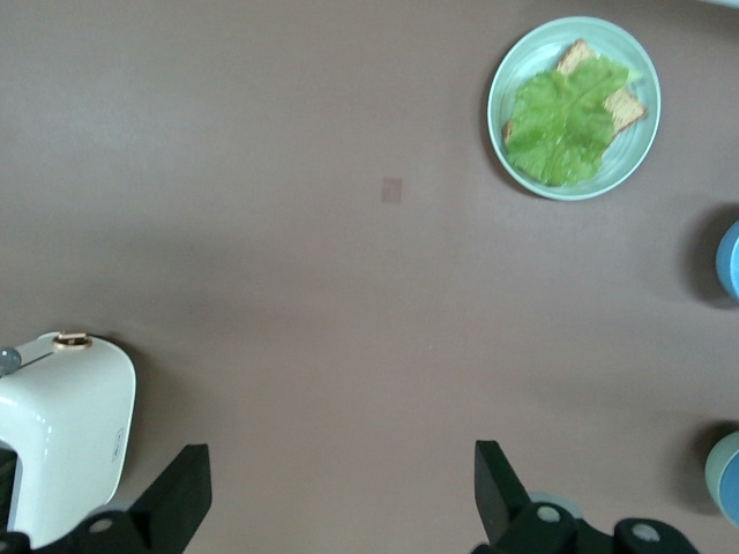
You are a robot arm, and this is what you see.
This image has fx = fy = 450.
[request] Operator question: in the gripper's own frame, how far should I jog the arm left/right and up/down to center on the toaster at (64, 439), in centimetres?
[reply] left 29.4 cm / down 11.6 cm
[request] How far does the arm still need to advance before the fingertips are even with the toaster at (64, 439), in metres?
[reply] 0.262 m
